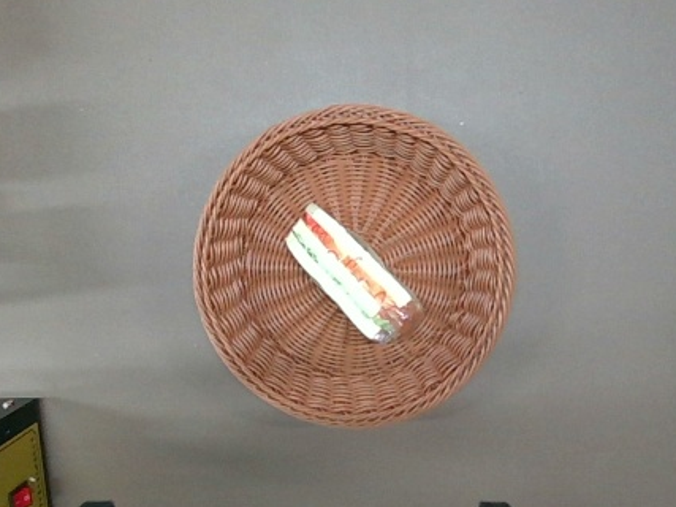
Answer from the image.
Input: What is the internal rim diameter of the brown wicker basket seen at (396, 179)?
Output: ~27.4 cm.
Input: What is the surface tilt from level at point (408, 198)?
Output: ~2°.
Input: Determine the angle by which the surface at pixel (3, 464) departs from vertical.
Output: ~0°.
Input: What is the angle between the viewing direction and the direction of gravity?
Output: ~4°.
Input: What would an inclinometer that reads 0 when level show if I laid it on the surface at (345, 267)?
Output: ~37°.
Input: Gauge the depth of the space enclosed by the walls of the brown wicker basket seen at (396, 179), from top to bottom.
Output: ~4.4 cm.
